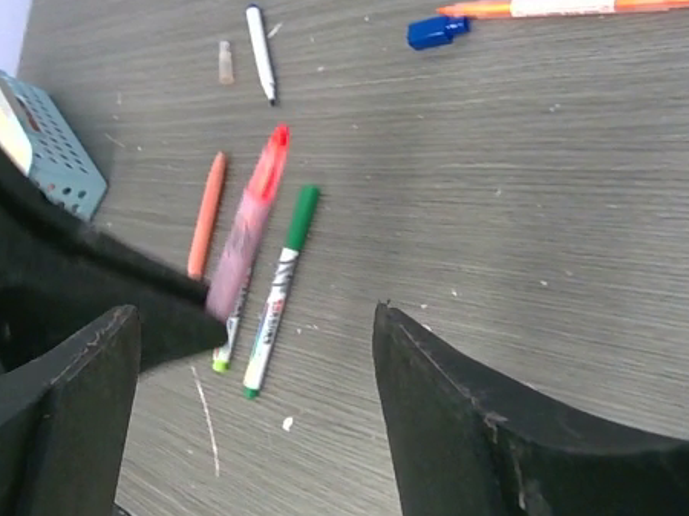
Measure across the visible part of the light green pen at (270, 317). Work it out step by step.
True size ~ 14.1 cm
Endpoints: (247, 397), (311, 186)
Apparent size = sqrt((311 - 247)**2 + (397 - 186)**2) = 220 px
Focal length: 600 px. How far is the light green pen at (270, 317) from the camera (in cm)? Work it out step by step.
Depth = focal length * true size / apparent size = 600 * 14.1 / 220 = 38.5 cm
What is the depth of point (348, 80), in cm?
38.0
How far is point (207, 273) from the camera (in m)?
0.44
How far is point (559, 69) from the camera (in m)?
0.29
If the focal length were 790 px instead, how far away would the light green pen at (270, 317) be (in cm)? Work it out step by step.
Depth = focal length * true size / apparent size = 790 * 14.1 / 220 = 50.6 cm
